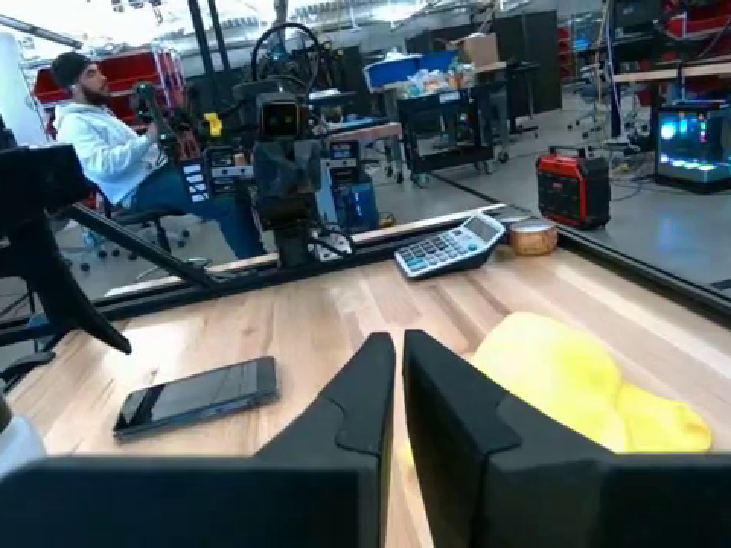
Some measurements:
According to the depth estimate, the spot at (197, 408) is 450 mm from the camera.
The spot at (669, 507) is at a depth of 35 mm.
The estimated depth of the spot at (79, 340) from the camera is 692 mm.
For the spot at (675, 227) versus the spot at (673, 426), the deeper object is the spot at (675, 227).
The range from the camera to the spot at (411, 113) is 4431 mm.
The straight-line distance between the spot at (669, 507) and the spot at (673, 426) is 332 mm.
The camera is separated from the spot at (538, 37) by 4984 mm.
